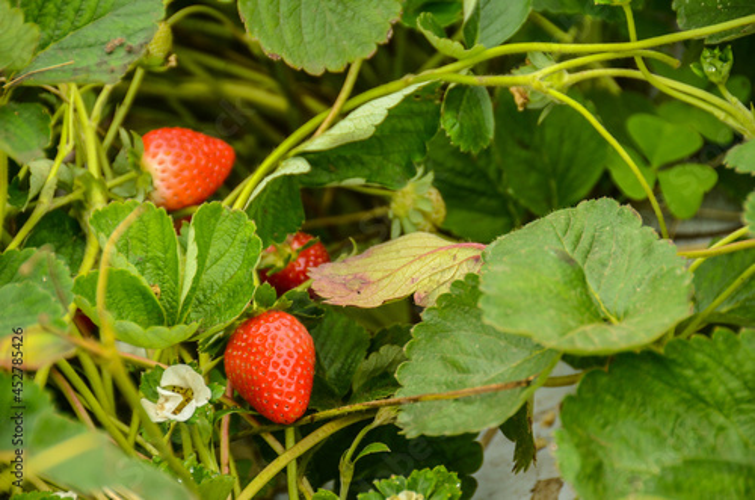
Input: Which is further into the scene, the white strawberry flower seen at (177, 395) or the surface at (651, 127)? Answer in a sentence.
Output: The farther one is the surface at (651, 127).
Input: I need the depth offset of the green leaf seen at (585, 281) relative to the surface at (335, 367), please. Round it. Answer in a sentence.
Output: I'd say -8 cm.
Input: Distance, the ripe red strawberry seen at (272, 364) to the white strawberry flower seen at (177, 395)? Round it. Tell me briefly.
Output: Just about 4 cm.
